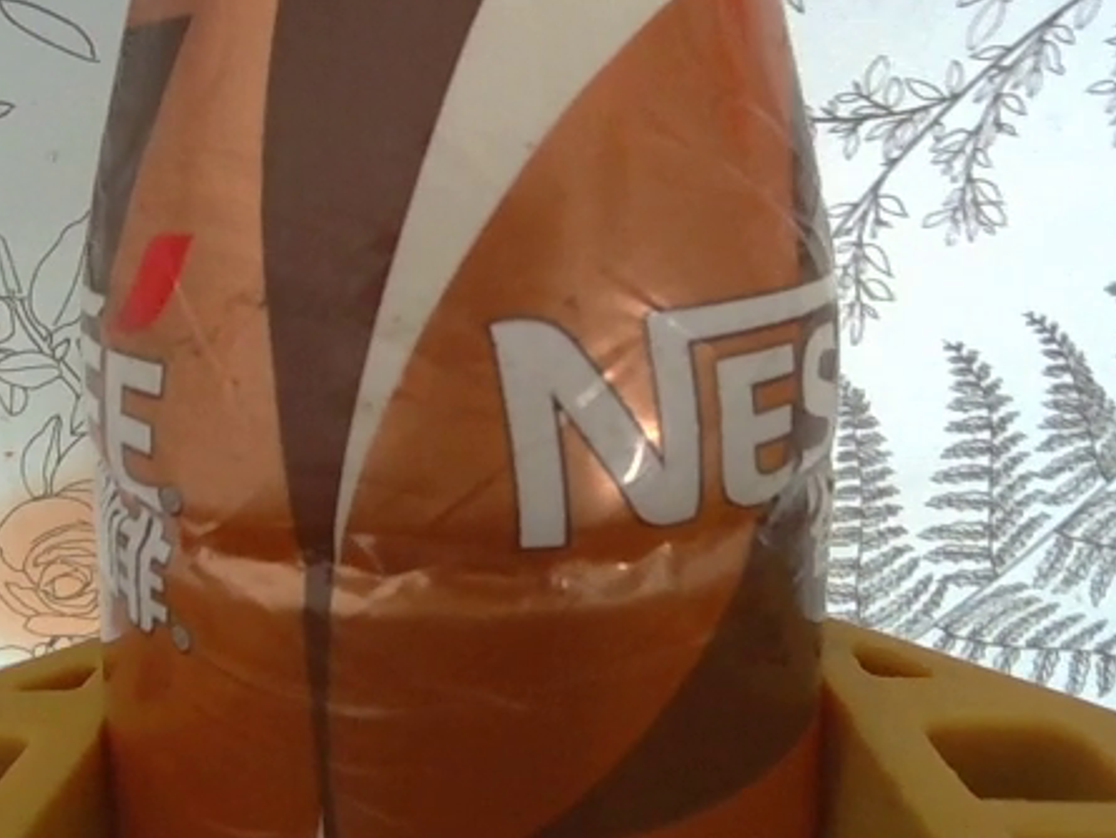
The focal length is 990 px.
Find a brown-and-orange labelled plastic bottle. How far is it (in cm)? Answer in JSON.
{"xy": [462, 334], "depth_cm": 6.0}
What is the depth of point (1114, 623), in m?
0.169
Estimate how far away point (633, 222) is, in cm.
6.2
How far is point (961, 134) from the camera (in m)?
0.135
